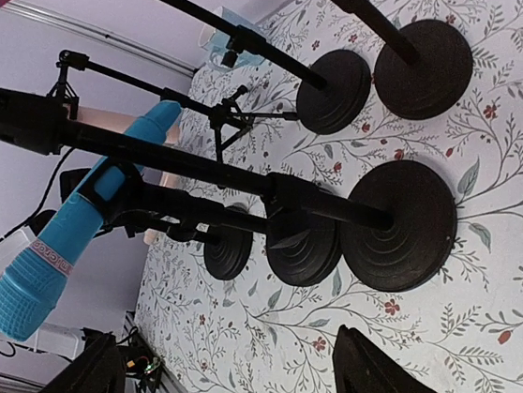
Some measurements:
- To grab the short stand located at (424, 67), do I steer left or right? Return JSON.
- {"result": "right"}
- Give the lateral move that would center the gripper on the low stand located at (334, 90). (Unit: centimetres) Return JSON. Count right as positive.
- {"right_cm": 12.5}
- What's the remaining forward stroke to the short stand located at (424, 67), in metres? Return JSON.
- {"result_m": 0.200}
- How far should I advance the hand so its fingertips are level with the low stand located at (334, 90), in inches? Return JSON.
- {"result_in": 11.4}
